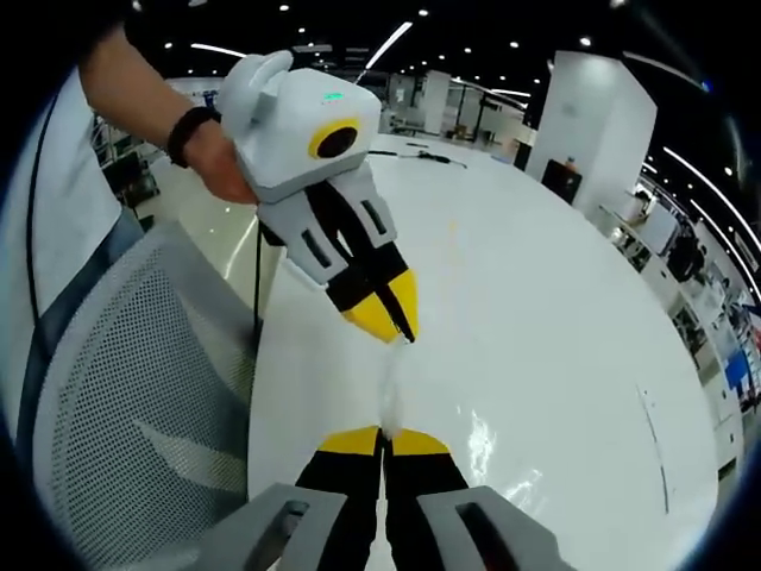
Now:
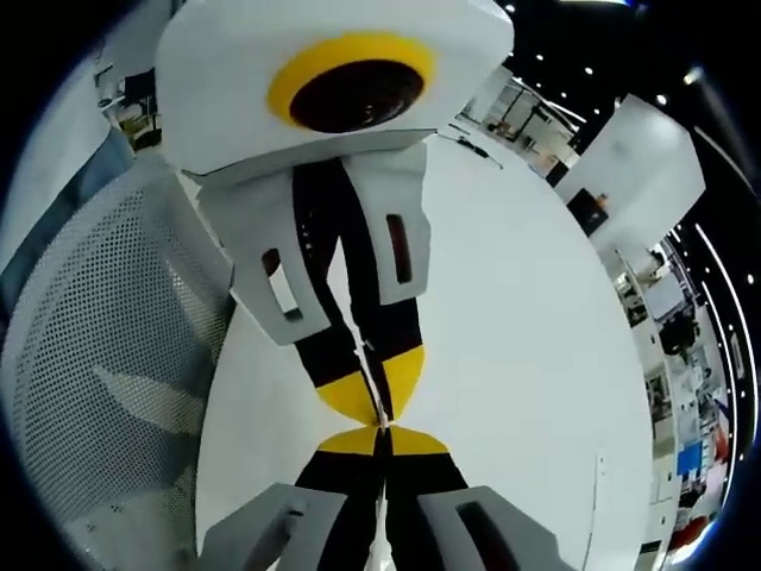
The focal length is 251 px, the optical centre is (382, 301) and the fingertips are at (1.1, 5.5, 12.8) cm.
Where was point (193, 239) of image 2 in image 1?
[212, 291]
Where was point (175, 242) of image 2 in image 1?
[196, 293]
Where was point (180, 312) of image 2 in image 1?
[207, 365]
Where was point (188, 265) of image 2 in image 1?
[211, 315]
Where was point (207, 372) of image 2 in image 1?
[242, 423]
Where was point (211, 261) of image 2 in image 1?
[230, 309]
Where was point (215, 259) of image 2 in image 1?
[234, 307]
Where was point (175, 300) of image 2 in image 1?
[202, 351]
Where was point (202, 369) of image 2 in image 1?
[237, 421]
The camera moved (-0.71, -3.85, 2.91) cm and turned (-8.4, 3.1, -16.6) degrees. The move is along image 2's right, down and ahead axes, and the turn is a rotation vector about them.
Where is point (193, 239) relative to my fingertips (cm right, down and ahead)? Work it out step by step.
Same point in image 1: (212, 291)
Lens distortion: noticeable, but triangulation still works here
Corrected for the turn = (212, 291) rotated by (8.4, -3.1, 16.6) degrees = (202, 199)
Disparity in y = 199 - 239 = -40 px
Pixels from centre = 199 - 301 = -102 px
Depth = (focal length * move down - pixels from centre * move ahead) / disparity = (251 * (-3.85) - (-102) * 2.91) / (-40) = (-966.35 - (-296.82)) / (-40) = -669.53 / (-40) = 16.7 cm
Right of the camera ≈ -16.4 cm
Down from the camera ≈ -5.3 cm
From the fingertips = (right, down, depth) - fingertips = (-16.4, -5.3, 16.7) - (1.1, 5.5, 12.8) = (-17.5, -10.8, 3.9) cm
Between the fingers? no
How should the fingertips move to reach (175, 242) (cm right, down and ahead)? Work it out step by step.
Same point in image 1: (196, 293)
Lens distortion: noticeable, but triangulation still works here
Corrected for the turn = (196, 293) rotated by (8.4, -3.1, 16.6) degrees = (184, 196)
Disparity in y = 196 - 242 = -46 px
Pixels from centre = 196 - 301 = -105 px
Depth = (focal length * move down - pixels from centre * move ahead) / disparity = (251 * (-3.85) - (-105) * 2.91) / (-46) = (-966.35 - (-305.55)) / (-46) = -660.8 / (-46) = 14.4 cm
Right of the camera ≈ -16.3 cm
Down from the camera ≈ -4.6 cm
From the fingertips = (right, down, depth) - fingertips = (-16.3, -4.6, 14.4) - (1.1, 5.5, 12.8) = (-17.4, -10.1, 1.6) cm
Between the fingers? no
